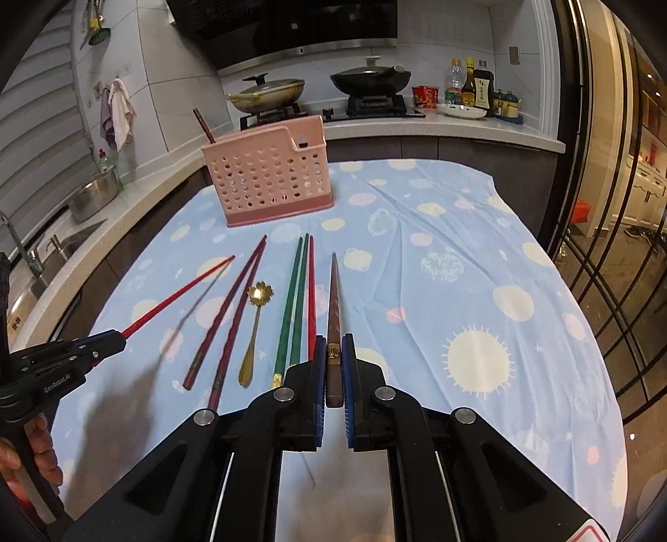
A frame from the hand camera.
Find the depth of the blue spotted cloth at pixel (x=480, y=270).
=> 264 mm.
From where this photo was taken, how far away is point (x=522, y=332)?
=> 198 mm.
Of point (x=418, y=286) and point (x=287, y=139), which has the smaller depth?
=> Point (x=418, y=286).
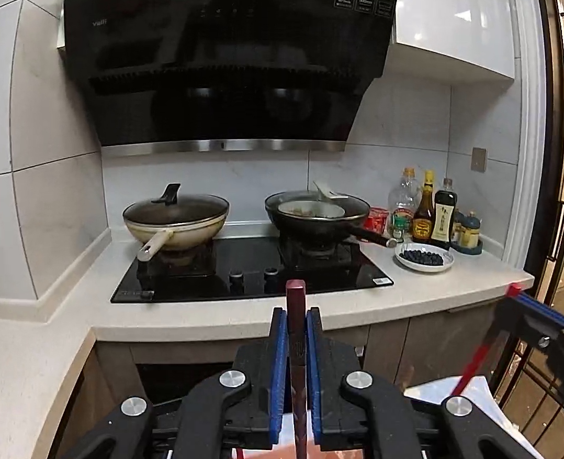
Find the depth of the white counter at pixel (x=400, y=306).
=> 745 mm.
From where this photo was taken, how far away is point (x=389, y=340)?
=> 792 mm.
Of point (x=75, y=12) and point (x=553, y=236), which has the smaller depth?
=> Point (x=75, y=12).
